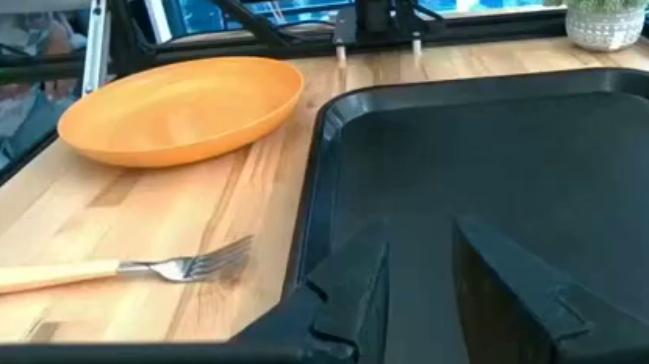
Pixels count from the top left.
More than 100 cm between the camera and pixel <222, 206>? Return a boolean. False
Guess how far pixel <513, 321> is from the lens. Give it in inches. 2.8
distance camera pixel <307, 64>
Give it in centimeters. 69.8
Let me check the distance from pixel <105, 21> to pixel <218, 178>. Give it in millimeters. 378
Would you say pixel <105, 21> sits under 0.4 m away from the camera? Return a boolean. False
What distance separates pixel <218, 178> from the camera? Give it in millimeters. 462
